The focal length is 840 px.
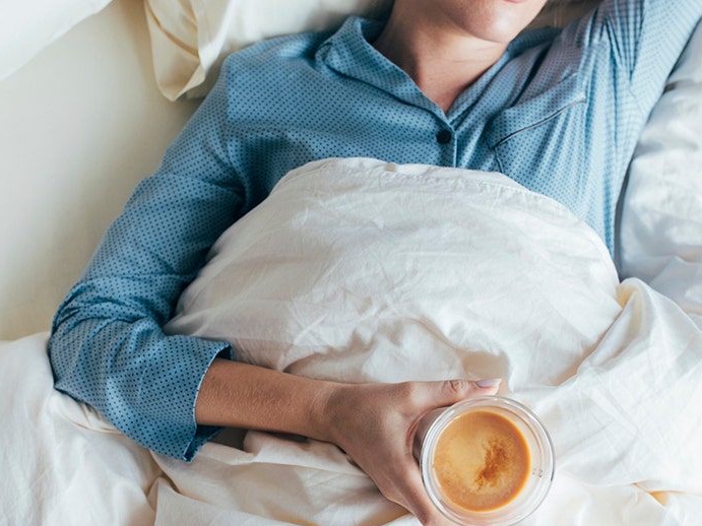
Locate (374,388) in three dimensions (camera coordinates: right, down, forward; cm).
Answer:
(2, 12, 79)

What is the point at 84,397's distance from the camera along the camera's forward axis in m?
0.91

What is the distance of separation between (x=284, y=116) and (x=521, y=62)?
35cm

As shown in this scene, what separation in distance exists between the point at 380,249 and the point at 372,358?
0.11 m

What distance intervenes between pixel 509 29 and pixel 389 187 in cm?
32

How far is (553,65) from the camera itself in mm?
1156

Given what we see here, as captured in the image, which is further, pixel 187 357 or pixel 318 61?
pixel 318 61

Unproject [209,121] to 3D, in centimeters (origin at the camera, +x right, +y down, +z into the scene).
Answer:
(-19, -19, 112)

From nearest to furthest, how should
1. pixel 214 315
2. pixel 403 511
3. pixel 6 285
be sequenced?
1. pixel 403 511
2. pixel 214 315
3. pixel 6 285

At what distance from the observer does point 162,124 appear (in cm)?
125

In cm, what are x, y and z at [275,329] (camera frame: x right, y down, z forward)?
(-8, 7, 86)

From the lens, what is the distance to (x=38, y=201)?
3.79ft

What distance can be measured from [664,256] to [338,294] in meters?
0.46

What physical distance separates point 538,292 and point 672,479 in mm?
208

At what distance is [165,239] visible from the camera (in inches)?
41.2

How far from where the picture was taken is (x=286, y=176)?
1.00 m

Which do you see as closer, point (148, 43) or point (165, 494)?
point (165, 494)

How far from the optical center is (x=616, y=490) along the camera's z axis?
799 millimetres

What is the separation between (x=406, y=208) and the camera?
0.89m

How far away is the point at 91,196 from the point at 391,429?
2.09 ft

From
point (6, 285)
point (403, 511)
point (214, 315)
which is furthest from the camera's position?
point (6, 285)

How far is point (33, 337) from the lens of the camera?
98 cm

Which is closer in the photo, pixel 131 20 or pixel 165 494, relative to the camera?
pixel 165 494
